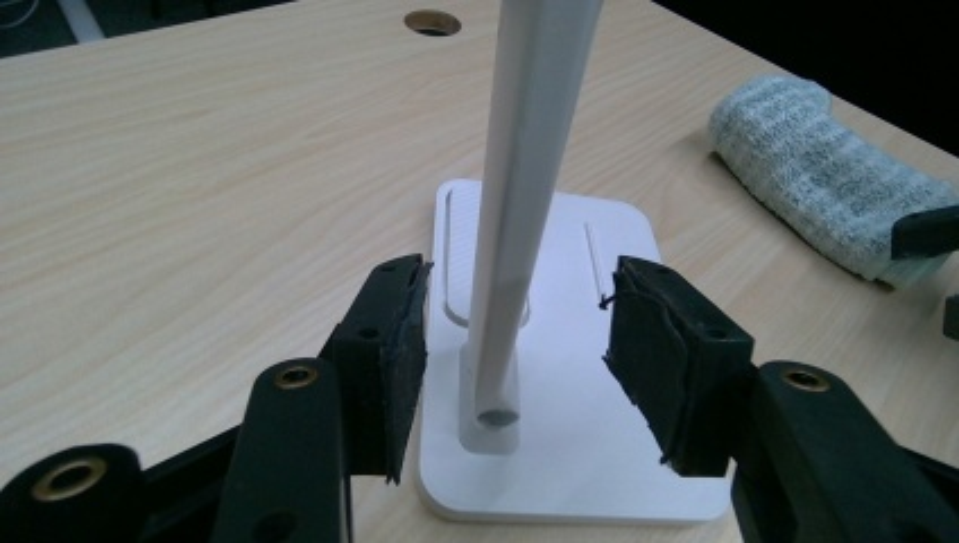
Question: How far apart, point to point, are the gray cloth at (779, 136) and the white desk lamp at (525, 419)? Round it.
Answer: 24cm

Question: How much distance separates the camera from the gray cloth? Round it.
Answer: 29cm

